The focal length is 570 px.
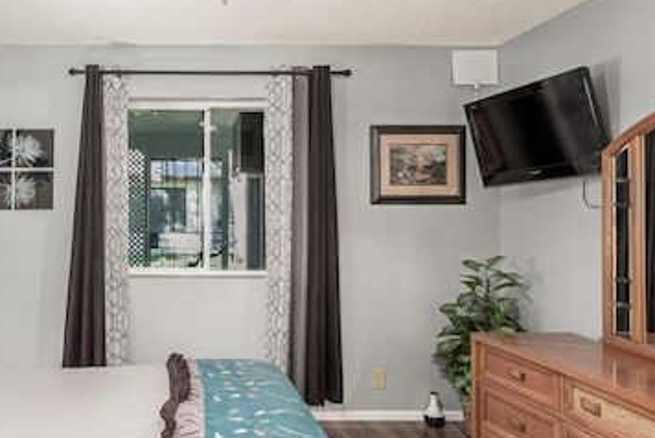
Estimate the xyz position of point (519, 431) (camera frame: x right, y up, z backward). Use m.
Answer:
(0.91, -1.03, -2.94)

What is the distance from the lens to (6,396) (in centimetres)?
218

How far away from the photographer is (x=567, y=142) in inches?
133

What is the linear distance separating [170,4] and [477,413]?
9.19 ft

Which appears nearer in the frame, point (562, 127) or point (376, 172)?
point (562, 127)

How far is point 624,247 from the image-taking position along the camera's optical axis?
3.07 meters

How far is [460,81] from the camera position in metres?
4.18

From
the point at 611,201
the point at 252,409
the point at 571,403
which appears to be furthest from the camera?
the point at 611,201

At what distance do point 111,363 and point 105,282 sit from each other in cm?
54

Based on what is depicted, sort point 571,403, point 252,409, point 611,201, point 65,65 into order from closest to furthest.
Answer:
point 252,409, point 571,403, point 611,201, point 65,65

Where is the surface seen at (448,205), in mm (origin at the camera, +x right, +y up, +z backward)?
(824, 97, -4233)

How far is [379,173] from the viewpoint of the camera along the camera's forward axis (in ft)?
13.5

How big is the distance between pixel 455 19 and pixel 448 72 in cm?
63

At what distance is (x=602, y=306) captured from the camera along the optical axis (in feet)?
10.7

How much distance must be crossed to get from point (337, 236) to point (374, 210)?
36 cm

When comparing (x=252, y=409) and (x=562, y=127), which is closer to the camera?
(x=252, y=409)

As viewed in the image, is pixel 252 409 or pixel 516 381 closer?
pixel 252 409

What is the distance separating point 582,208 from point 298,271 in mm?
1730

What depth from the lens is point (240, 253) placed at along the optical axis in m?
4.07

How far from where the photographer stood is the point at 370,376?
4106 millimetres

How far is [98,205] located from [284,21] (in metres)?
1.68

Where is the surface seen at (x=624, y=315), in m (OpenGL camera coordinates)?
(1.42, -0.47, -3.04)

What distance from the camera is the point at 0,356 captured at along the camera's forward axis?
3.62 meters
